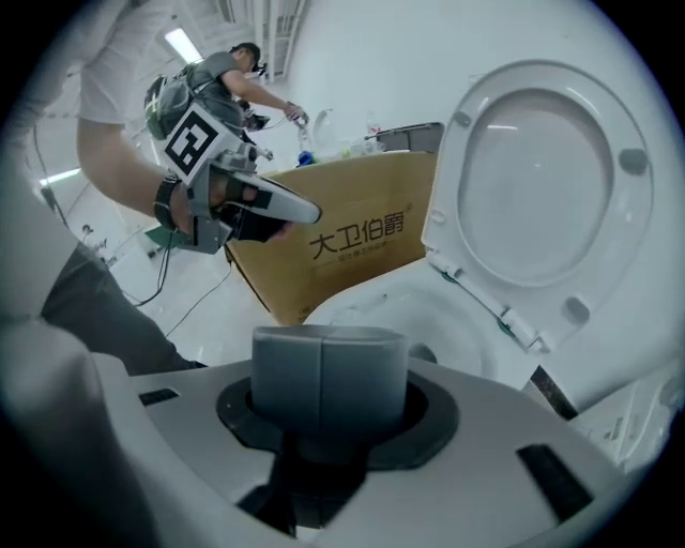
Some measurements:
The bowl at x=369, y=308 is how far from the camera? A rough figure will do. Don't use digits.
thirty-nine centimetres
Is point x=237, y=354 less than 100 centimetres away from where the picture was taken? True or false?
true
Which one is more in the foreground, point x=492, y=249 or point x=397, y=323?
point x=492, y=249
Straight-line distance, the bowl at x=369, y=308 to point x=237, y=354? A rough figure will do. Don't use digits.
seventy-two centimetres
